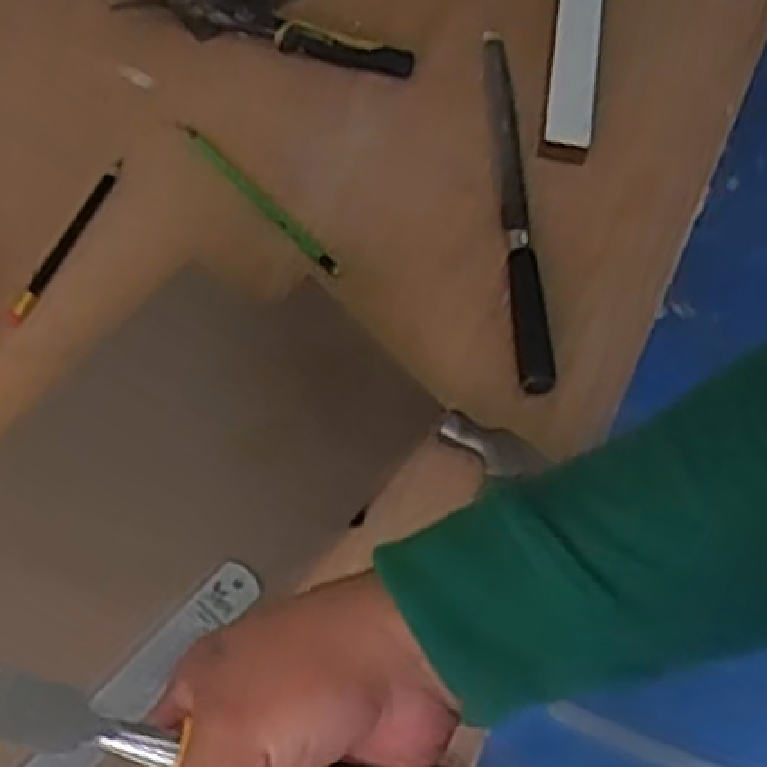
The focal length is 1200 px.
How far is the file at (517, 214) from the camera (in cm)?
88.9
